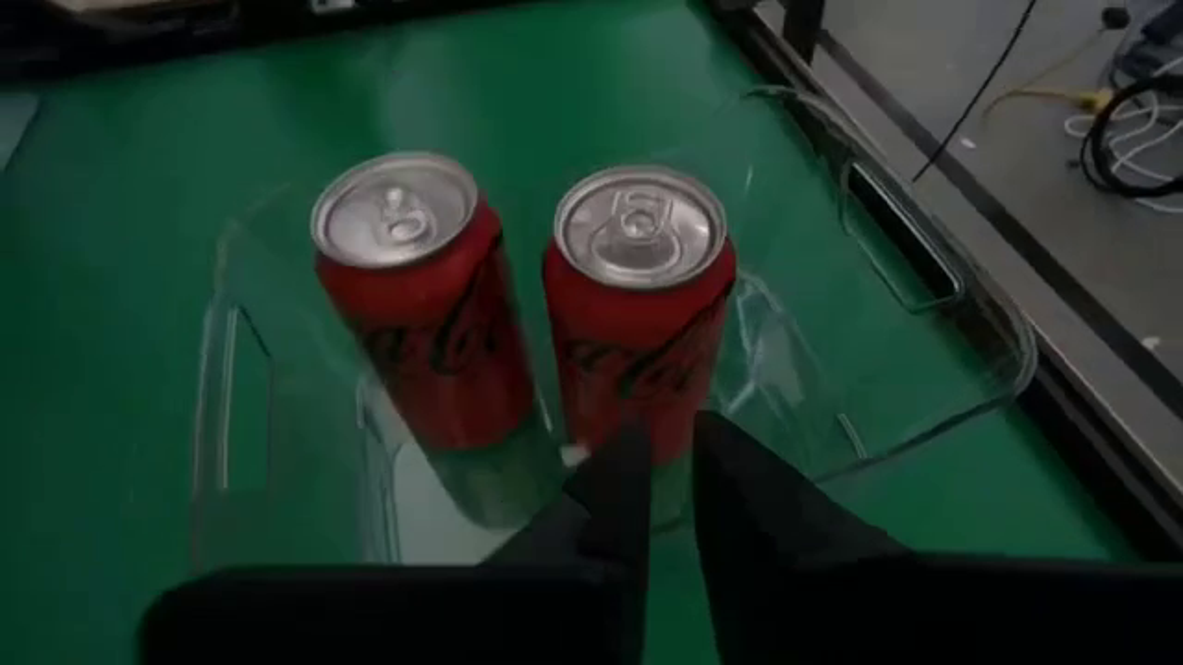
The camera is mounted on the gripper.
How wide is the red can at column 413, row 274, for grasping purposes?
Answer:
2.2 inches
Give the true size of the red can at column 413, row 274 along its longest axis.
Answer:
4.9 inches
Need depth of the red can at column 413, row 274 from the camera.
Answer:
7.3 inches
